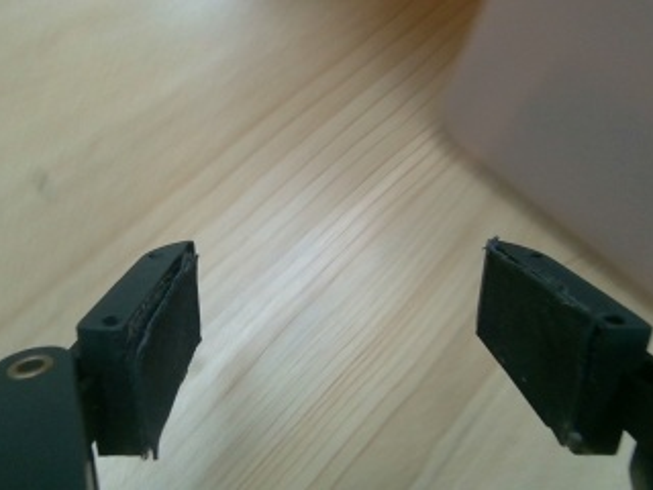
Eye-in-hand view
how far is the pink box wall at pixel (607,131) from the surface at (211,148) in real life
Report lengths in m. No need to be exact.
That's roughly 0.15 m.

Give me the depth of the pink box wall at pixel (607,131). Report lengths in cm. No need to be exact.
Roughly 15 cm.

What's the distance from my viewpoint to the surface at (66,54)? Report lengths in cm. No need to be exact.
I'd estimate 21 cm.

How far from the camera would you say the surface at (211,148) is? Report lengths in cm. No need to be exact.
Roughly 20 cm from the viewpoint.

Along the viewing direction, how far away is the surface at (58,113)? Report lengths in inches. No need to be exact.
The camera is 8 in from the surface at (58,113).

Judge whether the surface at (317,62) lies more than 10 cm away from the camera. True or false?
True

